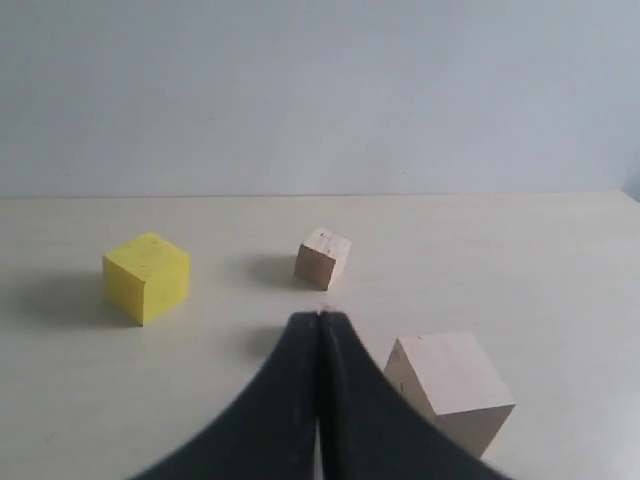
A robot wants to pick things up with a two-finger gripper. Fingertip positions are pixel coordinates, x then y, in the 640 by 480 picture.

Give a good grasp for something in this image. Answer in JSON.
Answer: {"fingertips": [[292, 270], [350, 256]]}

